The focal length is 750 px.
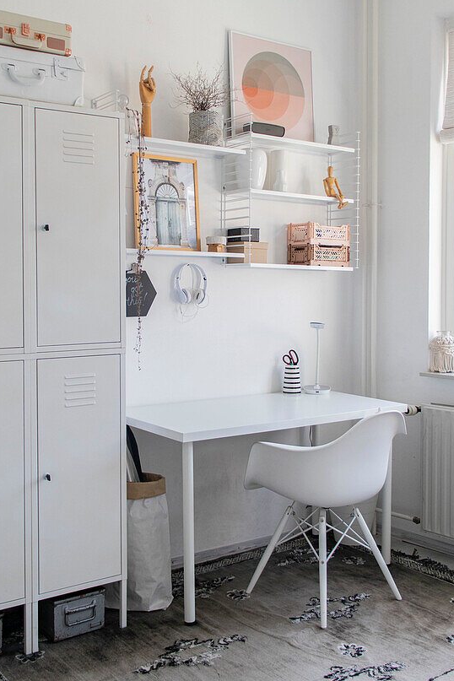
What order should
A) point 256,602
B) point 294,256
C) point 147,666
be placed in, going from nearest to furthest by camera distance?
point 147,666 → point 256,602 → point 294,256

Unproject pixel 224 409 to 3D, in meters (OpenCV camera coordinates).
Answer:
(-0.01, 0.29, 3.24)

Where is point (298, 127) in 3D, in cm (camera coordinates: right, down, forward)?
(36, -107, 374)

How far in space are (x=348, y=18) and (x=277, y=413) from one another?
2.23 meters

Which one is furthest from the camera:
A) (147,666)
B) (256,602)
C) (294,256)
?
(294,256)

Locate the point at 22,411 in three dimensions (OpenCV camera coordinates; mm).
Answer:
(-696, 240, 2555)

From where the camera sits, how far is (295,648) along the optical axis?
2.71 meters

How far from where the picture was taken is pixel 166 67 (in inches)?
129

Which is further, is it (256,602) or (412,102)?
(412,102)

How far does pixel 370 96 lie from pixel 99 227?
6.41ft

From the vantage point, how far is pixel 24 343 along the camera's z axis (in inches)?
100

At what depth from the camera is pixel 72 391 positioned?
2661 mm

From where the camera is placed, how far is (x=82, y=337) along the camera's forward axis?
2664 mm

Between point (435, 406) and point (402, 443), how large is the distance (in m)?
0.29

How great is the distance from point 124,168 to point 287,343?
1.43m

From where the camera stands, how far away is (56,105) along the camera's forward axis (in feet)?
8.41

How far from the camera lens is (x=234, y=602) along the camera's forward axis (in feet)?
10.1

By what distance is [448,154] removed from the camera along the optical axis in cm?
372

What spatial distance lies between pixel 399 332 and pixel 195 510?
137 cm

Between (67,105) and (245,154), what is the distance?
1.00 metres

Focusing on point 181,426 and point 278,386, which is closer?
point 181,426

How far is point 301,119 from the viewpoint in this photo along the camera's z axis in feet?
12.3
